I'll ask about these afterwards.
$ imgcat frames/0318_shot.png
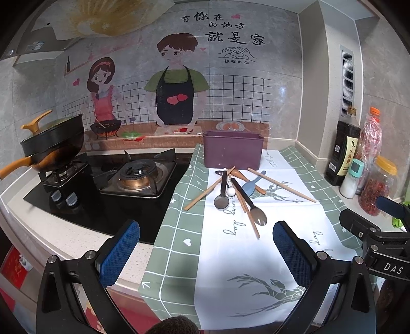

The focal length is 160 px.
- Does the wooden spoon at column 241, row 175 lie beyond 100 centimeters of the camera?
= No
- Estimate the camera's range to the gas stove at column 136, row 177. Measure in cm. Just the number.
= 39.9
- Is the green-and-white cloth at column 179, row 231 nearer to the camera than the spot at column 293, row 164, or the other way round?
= green-and-white cloth at column 179, row 231
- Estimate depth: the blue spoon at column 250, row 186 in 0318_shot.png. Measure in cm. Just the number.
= 39.3
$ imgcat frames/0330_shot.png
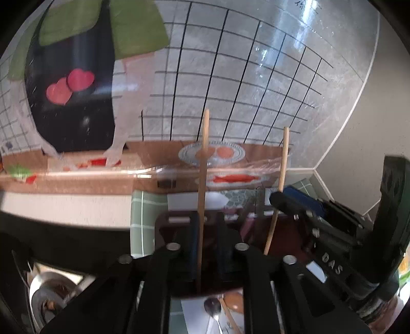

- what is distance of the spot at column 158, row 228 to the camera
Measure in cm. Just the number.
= 14.9
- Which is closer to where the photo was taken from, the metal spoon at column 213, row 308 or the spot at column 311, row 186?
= metal spoon at column 213, row 308
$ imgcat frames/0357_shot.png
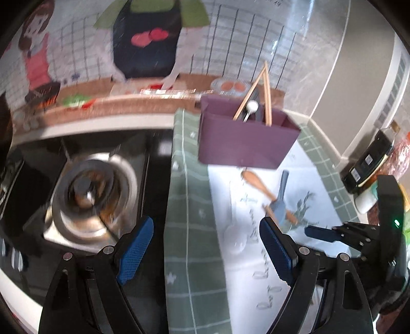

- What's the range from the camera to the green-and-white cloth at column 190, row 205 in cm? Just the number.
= 22.6
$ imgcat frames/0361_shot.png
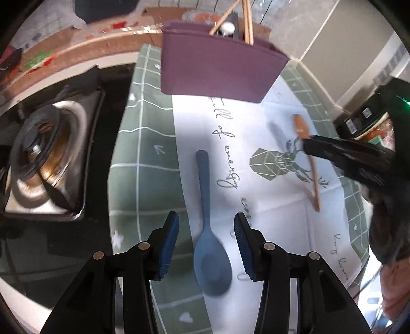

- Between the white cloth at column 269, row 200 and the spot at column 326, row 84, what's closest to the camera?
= white cloth at column 269, row 200
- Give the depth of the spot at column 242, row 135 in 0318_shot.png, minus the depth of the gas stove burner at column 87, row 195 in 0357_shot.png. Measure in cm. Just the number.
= 32.9
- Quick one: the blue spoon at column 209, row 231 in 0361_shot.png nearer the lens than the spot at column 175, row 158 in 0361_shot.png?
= Yes
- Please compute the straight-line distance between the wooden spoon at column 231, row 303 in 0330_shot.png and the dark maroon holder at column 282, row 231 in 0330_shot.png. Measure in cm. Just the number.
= 13.5
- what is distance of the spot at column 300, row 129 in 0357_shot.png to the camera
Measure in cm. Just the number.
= 25.4
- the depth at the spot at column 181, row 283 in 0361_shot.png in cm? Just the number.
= 12.5
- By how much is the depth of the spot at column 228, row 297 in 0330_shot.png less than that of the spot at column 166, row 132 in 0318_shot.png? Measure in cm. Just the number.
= 48.0
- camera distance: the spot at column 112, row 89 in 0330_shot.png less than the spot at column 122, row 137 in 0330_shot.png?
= Yes
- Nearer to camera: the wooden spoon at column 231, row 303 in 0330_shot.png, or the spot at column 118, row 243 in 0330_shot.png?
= wooden spoon at column 231, row 303 in 0330_shot.png
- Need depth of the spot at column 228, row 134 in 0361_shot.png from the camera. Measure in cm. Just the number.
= 21.2
